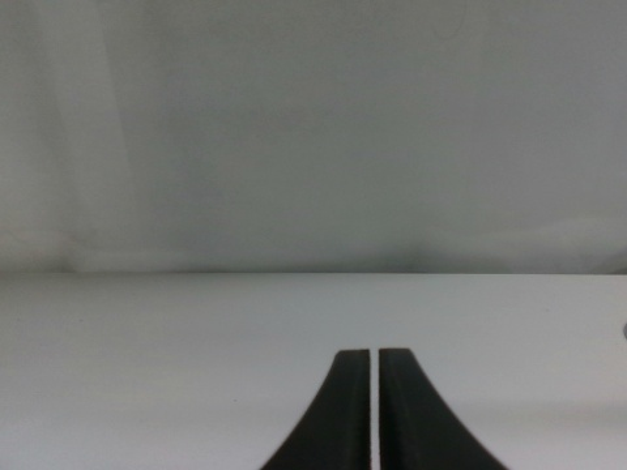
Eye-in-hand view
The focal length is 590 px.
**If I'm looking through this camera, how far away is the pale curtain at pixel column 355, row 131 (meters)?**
0.567 meters.

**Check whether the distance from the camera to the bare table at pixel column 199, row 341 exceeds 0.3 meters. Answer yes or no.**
Yes.

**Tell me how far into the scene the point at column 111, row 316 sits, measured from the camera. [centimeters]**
59.5 centimeters.

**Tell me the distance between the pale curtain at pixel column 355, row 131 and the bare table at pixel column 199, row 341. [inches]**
9.7 inches.

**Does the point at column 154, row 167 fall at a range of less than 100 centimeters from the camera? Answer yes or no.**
Yes.

